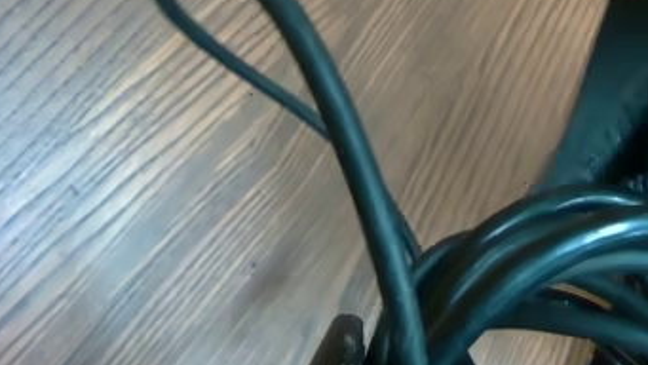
Who's farther from the camera here, the surface at 390,259 or the surface at 202,217?
=> the surface at 202,217
Say the depth of the surface at 76,134.
=> 334 millimeters
which one is more distant the surface at 420,16 or the surface at 99,345
=> the surface at 420,16
camera to the surface at 274,33 distance pls
=> 389 millimeters
Along the viewing direction, how far away is the surface at 468,132?
=> 439 millimeters
How long would a straight line from the surface at 274,33 to the surface at 202,217 be?
=> 123 millimeters
